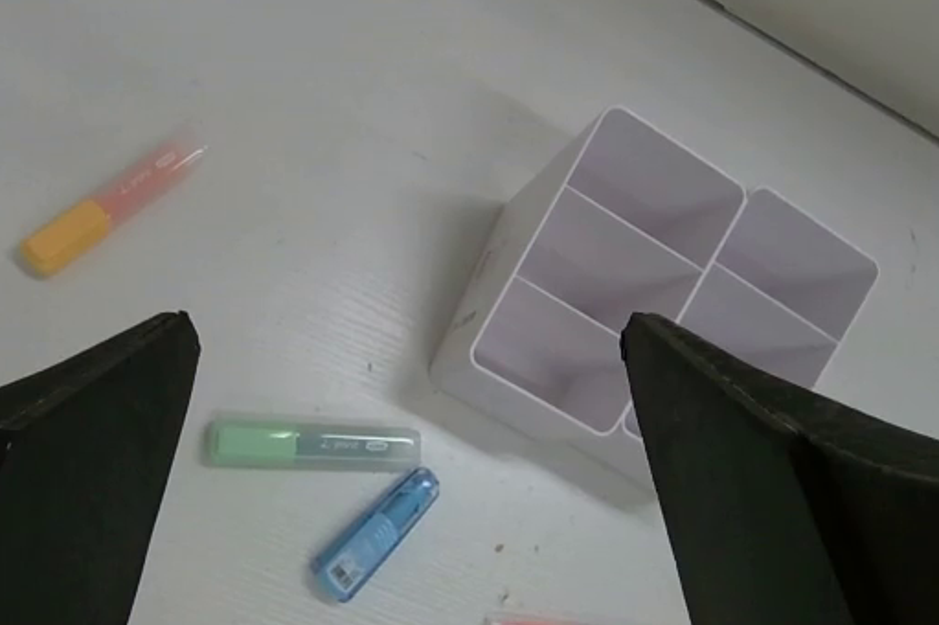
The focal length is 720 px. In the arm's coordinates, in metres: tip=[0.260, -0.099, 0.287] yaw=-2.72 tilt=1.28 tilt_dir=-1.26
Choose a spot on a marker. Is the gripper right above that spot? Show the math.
Marker: pixel (313, 442)
Spot straight below the gripper: (254, 451)
Offset right in the picture ~ 0.031 m
Offset up in the picture ~ 0.006 m
Picture right, in the arm's axes = (cos(yaw), sin(yaw)) = (cos(-2.72), sin(-2.72)) = (-0.912, -0.409)
Picture up, in the arm's axes = (-sin(yaw), cos(yaw)) = (0.409, -0.912)
Move = offset right * picture right + offset up * picture up = 0.031 * (-0.912, -0.409) + 0.006 * (0.409, -0.912) = (-0.026, -0.018) m
Target = tip + move = (0.260, -0.099) + (-0.026, -0.018) = (0.234, -0.117) m
Length of the move = sqrt((-0.026)**2 + (-0.018)**2) = 0.032 m
Lined up (within 0.02 m)? 0.032 >= 0.02, so no
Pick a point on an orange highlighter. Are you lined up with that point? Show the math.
Orange highlighter: pixel (111, 208)
Spot straight below the gripper: (254, 451)
Offset right in the picture ~ -0.089 m
Offset up in the picture ~ 0.127 m
Picture right, in the arm's axes = (cos(yaw), sin(yaw)) = (cos(-2.72), sin(-2.72)) = (-0.912, -0.409)
Picture up, in the arm's axes = (-sin(yaw), cos(yaw)) = (0.409, -0.912)
Move = offset right * picture right + offset up * picture up = -0.089 * (-0.912, -0.409) + 0.127 * (0.409, -0.912) = (0.133, -0.079) m
Target = tip + move = (0.260, -0.099) + (0.133, -0.079) = (0.393, -0.178) m
Length of the move = sqrt(0.133**2 + (-0.079)**2) = 0.155 m
Lined up (within 0.02 m)? 0.155 >= 0.02, so no
